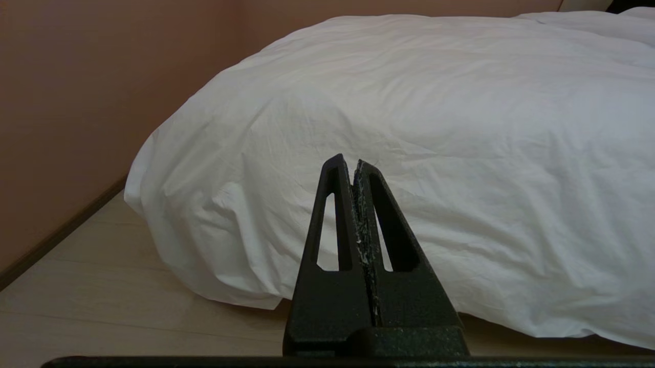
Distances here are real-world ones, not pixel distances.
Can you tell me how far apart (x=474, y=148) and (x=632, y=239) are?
11.57 inches

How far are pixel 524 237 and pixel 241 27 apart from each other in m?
2.813

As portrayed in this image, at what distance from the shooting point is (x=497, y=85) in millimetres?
656

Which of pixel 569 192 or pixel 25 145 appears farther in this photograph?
pixel 25 145

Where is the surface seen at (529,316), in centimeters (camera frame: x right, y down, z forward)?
(37.5, 25.0, 60.7)

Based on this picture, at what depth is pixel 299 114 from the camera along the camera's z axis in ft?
2.007

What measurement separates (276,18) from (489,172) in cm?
270.8

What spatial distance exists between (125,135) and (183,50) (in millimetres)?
707

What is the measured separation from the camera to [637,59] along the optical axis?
2.900ft

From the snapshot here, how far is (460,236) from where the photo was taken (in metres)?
0.578

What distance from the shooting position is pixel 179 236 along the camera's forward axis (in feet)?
2.403

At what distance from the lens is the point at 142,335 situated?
0.839 meters

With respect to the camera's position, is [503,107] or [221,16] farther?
[221,16]

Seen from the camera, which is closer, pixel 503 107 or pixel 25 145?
pixel 503 107

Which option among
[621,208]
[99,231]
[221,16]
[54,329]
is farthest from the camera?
[221,16]

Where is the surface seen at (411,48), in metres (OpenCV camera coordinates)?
(0.252, -0.408, 0.993)

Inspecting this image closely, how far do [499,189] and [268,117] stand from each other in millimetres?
429

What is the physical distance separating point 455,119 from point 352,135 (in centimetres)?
18.3

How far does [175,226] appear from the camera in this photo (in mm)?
716

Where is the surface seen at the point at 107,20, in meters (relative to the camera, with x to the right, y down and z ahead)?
(-0.892, -0.655, 1.317)

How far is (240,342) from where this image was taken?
0.814 meters

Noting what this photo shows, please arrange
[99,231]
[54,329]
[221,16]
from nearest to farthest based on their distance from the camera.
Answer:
[54,329], [99,231], [221,16]

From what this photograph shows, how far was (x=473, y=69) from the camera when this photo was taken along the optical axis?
762mm
